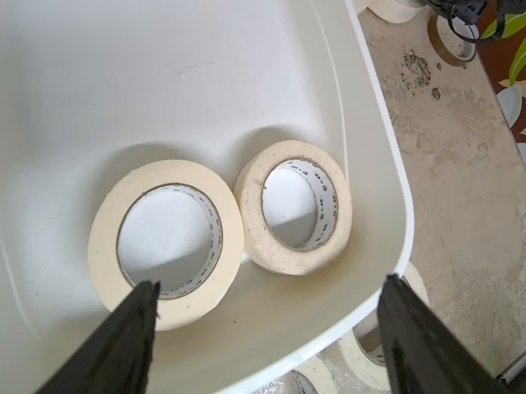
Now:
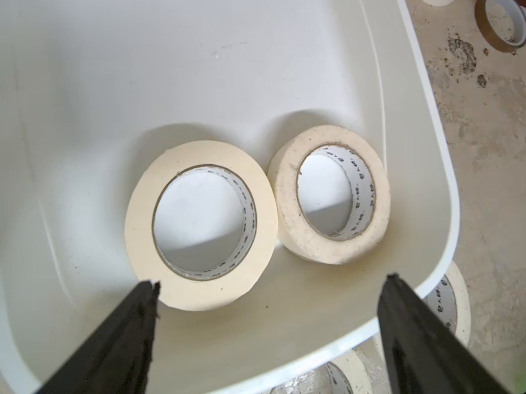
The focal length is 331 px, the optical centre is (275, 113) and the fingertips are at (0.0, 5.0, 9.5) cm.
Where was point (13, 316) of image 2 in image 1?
out of view
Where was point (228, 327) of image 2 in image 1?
[196, 344]
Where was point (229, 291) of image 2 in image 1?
[196, 308]
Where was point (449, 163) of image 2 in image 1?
[403, 173]
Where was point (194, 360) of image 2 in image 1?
[162, 379]
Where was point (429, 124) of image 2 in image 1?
[384, 137]
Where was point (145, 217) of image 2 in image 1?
[109, 238]
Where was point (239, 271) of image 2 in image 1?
[206, 287]
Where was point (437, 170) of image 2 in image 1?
[392, 179]
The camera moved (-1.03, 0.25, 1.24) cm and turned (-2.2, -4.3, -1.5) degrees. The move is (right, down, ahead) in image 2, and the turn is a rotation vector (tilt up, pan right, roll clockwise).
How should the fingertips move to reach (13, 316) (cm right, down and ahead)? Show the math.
Match in image 1: out of view, so can't triangulate
Depth by eye ≈ 16.4 cm
Right of the camera ≈ -13.1 cm
Down from the camera ≈ 9.5 cm
From the fingertips = (right, down, depth) - fingertips = (-13.1, 9.5, 16.4) - (0.0, 5.0, 9.5) = (-13.1, 4.5, 6.9) cm
Would closing now pinch that exact spot? no
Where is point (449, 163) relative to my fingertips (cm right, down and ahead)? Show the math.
Match in image 1: (403, 173)
Lens distortion: small
With the camera's turn undone = (403, 173) rotated by (2.2, 4.3, 1.5) degrees = (430, 165)
Shift in x = 430 - 449 = -19 px
Pixels from centre = 430 - 275 = 155 px
Depth = (focal length * move right - pixels from centre * move ahead) / shift = (331 * (-1.03) - 155 * 1.24) / (-19) = (-340.93 - 192.2) / (-19) = -533.13 / (-19) = 28.1 cm
Right of the camera ≈ 14.8 cm
Down from the camera ≈ 4.0 cm
From the fingertips = (right, down, depth) - fingertips = (14.8, 4.0, 28.1) - (0.0, 5.0, 9.5) = (14.8, -1.0, 18.6) cm
Would closing now pinch that exact spot? no
